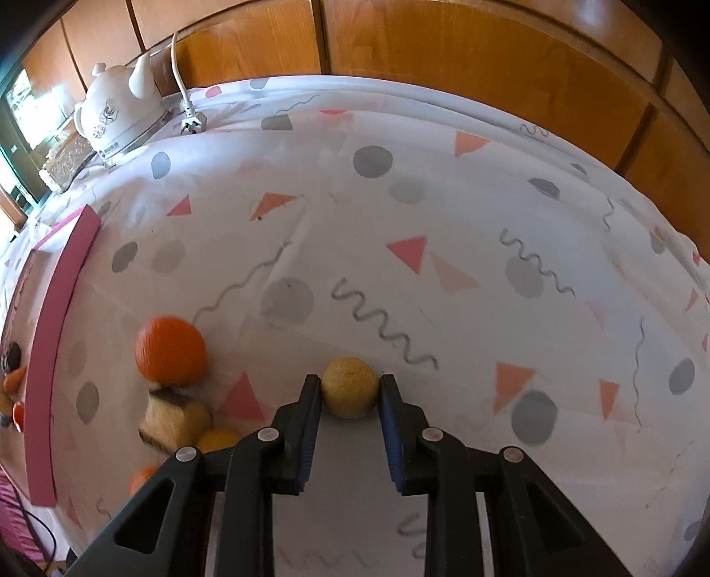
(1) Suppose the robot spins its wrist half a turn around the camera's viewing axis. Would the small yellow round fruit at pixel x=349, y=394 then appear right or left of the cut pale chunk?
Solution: left
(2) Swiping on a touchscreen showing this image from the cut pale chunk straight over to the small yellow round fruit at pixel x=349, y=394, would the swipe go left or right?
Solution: right
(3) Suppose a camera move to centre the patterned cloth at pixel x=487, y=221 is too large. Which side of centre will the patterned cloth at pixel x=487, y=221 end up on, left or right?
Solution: left
